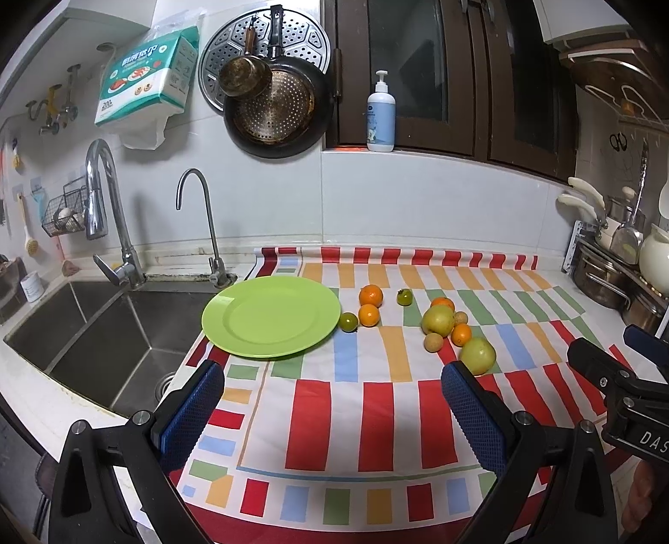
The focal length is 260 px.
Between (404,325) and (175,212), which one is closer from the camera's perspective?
(404,325)

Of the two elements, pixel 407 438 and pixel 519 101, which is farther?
pixel 519 101

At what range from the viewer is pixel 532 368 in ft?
0.940

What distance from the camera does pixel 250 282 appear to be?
0.477 metres

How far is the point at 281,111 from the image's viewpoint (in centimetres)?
43.1

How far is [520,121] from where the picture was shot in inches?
19.12

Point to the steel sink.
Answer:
(79,335)

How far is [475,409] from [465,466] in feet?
0.647

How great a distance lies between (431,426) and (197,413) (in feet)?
0.811

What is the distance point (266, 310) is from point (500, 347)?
14.97 inches

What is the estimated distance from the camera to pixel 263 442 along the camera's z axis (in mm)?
219

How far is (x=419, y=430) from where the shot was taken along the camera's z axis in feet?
0.753

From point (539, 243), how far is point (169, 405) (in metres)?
0.812

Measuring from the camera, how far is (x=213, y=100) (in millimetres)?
443

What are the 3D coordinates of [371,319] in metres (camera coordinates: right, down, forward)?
(0.055, 0.070, 0.383)

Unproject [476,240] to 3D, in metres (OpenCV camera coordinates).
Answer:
(0.350, -0.081, 0.580)

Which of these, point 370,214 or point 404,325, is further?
point 370,214

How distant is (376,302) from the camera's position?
1.383 ft
